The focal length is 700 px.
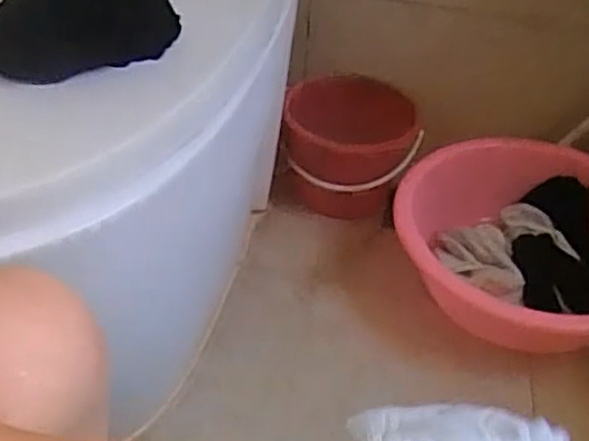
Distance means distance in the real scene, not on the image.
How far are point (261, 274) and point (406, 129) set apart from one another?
0.30 m

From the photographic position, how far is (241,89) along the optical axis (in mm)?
627

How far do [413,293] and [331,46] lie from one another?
42.4cm

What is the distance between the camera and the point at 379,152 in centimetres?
101.4

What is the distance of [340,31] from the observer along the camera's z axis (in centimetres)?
109.7

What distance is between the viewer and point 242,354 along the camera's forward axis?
92.9 cm

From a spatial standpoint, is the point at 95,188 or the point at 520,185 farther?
the point at 520,185

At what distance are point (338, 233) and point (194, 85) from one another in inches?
22.36

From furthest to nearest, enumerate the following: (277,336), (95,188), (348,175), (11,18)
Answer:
1. (348,175)
2. (277,336)
3. (11,18)
4. (95,188)

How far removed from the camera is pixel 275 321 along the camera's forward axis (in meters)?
0.97

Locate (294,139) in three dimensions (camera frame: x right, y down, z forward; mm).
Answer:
(0, -119, 1029)

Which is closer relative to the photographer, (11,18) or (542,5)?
(11,18)

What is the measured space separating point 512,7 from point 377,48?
0.694ft

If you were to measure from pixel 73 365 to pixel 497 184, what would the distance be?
0.87 metres

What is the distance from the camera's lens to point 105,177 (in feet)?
1.60

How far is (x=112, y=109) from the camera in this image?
0.53 metres

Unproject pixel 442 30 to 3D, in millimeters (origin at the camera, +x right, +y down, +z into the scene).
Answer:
(229, -293, 1070)

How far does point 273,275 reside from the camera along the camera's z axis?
1.04 metres

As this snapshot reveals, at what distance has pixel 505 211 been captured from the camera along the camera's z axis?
106.7cm

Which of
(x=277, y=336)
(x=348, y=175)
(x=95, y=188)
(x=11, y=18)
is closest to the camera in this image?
(x=95, y=188)

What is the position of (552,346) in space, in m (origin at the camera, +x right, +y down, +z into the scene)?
(0.321, 0.157, 0.859)

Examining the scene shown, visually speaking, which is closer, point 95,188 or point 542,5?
point 95,188

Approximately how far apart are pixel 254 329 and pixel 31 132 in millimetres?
530
